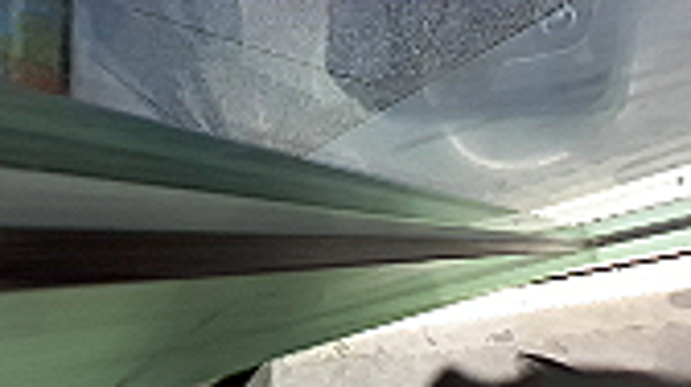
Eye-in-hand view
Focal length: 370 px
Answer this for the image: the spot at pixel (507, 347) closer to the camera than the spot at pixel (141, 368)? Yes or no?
no
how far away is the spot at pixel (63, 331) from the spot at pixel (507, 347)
about 0.973 m
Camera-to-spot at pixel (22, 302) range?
about 0.101 m
